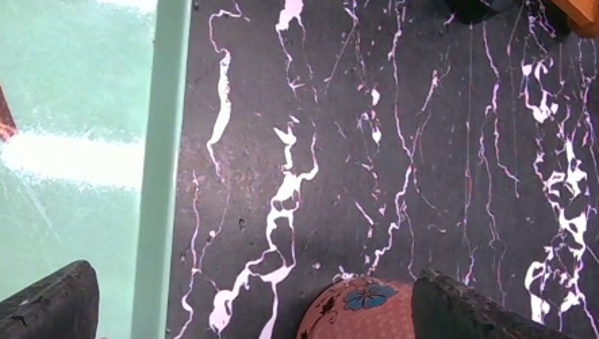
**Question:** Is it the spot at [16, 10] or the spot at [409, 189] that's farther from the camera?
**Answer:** The spot at [409, 189]

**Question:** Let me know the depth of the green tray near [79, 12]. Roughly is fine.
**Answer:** About 258mm

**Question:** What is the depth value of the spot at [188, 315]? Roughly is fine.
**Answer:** About 273mm

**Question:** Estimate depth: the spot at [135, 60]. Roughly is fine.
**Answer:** About 268mm

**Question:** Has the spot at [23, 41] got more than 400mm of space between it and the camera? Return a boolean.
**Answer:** False

